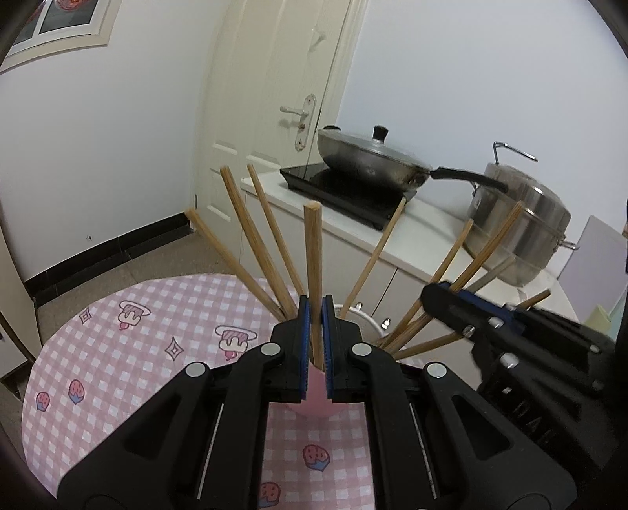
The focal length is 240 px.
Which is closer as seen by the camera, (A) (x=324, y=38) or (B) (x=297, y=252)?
(B) (x=297, y=252)

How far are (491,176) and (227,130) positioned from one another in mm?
1242

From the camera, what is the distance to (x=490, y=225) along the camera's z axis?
0.439 metres

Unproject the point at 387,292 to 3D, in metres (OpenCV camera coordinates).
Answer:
(0.137, 0.096, 0.443)

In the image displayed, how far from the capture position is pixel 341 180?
0.578 meters

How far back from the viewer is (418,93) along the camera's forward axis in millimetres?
667

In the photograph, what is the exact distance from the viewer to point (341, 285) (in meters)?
0.489

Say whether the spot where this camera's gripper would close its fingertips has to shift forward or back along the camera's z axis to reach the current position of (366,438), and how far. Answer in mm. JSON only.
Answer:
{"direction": "forward", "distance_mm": 62}

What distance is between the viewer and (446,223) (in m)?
0.665

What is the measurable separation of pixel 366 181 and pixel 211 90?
1202 millimetres

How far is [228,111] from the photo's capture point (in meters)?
1.122

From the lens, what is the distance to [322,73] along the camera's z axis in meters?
0.807

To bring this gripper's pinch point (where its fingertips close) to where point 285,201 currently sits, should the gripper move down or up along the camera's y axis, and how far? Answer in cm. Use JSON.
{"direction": "up", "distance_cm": 11.9}

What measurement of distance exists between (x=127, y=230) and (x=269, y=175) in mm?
1250

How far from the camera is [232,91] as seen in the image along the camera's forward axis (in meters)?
1.065

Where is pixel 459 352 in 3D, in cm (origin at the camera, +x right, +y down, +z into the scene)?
(28.6, 22.2, 38.5)

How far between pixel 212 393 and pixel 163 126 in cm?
155.9

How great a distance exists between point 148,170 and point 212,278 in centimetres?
129.6

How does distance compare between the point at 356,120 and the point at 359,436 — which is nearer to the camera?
the point at 359,436

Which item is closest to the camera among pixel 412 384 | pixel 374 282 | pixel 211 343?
pixel 412 384

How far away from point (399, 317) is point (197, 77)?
1612 millimetres

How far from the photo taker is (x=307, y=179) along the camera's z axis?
52.1cm

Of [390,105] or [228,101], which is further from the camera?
[228,101]

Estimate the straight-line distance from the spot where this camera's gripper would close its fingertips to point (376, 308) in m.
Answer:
0.375

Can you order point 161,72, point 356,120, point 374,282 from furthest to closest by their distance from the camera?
point 161,72 → point 356,120 → point 374,282

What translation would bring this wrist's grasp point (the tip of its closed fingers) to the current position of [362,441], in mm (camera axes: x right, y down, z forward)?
(49, 177, 59)

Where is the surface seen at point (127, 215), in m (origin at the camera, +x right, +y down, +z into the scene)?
(-1.176, -0.166, 1.175)
